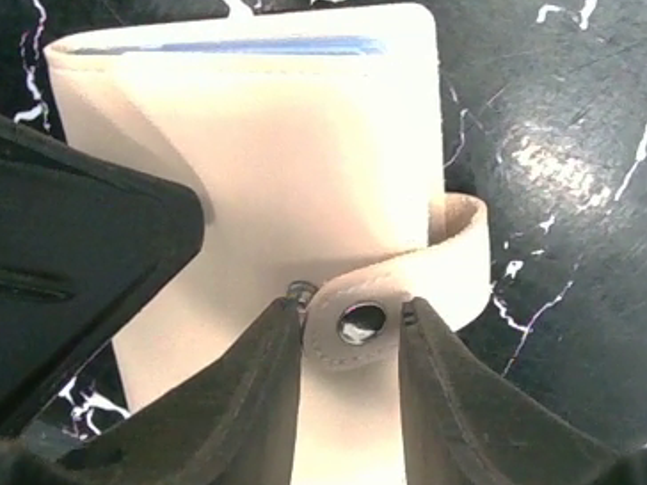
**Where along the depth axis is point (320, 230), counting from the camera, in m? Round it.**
0.16 m

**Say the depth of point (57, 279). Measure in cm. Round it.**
13 cm

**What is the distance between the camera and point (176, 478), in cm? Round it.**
7 cm

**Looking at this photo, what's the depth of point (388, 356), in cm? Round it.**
16 cm

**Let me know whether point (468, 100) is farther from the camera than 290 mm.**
No

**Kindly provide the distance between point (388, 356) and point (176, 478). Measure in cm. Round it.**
10 cm

